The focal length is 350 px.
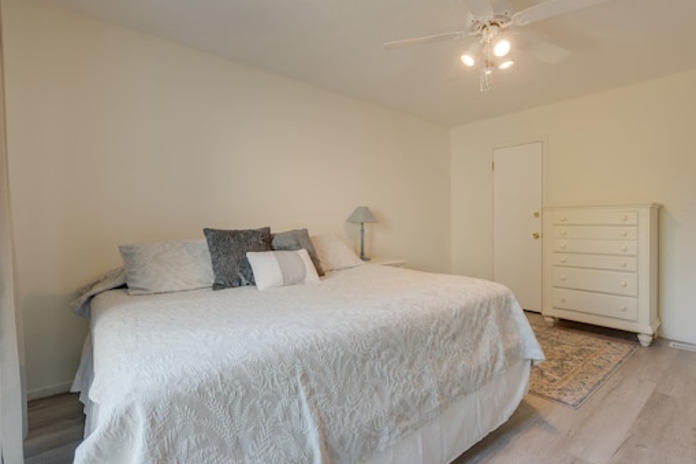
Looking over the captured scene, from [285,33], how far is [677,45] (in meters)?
2.78

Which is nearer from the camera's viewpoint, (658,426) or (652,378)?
(658,426)

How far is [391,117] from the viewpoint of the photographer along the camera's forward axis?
397 cm

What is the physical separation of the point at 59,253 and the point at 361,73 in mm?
2500

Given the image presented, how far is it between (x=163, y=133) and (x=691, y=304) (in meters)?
4.47

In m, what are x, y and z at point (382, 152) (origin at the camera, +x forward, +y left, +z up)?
(3.88, -0.39, 0.89)

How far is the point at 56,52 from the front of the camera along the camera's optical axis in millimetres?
2171

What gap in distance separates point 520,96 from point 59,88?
12.3ft

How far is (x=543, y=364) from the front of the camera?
8.29 feet

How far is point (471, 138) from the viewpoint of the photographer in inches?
174

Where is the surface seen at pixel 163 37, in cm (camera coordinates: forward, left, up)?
(250, 128, 136)

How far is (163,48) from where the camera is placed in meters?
2.52

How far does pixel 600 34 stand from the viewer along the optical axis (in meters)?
2.26

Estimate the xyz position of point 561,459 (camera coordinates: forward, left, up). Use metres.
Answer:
(1.55, -0.97, -1.02)

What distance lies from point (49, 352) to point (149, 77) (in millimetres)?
1858

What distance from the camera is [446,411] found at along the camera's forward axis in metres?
1.49

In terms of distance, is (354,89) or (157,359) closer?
(157,359)

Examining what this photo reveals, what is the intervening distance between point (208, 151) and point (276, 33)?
0.99m

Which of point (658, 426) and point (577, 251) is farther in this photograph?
point (577, 251)

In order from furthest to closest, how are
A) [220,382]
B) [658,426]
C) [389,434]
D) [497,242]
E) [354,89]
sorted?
[497,242] → [354,89] → [658,426] → [389,434] → [220,382]

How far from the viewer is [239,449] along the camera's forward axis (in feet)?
3.15

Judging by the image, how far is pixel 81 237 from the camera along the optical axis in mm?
2269

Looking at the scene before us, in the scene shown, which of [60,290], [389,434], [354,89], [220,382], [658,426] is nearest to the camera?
[220,382]
